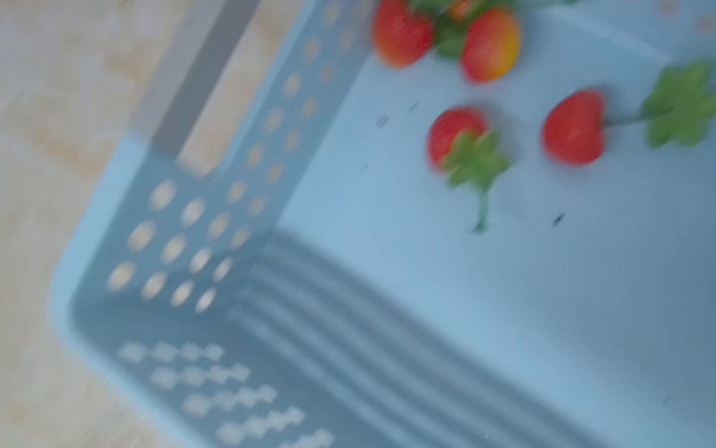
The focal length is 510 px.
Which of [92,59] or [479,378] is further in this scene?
[92,59]

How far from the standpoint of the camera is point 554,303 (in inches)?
7.65

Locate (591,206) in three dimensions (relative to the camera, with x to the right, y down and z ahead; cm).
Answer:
(9.3, -0.6, 19.9)

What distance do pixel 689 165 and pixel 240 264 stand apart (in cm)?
18.4

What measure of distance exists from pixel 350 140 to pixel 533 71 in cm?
8.1

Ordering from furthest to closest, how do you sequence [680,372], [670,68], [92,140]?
1. [92,140]
2. [670,68]
3. [680,372]

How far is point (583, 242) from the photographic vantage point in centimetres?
19.6

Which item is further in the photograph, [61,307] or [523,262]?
[523,262]

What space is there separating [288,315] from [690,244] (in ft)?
0.540

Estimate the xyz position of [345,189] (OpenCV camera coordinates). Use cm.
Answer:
(-0.5, -1.2, 23.1)

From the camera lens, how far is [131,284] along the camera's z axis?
172 mm

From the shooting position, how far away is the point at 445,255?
8.32 inches

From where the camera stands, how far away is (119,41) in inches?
11.35

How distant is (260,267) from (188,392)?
0.084m

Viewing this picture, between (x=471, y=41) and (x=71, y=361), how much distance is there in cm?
23.5

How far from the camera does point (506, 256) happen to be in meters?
0.204

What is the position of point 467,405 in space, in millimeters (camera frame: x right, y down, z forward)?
(45, 69, 195)

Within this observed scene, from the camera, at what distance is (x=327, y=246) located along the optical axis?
0.747ft

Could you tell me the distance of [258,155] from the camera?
0.203 meters

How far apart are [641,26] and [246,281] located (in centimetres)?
18.8

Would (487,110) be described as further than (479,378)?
Yes

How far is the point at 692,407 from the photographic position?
0.171 metres

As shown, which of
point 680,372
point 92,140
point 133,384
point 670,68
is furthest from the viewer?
point 92,140
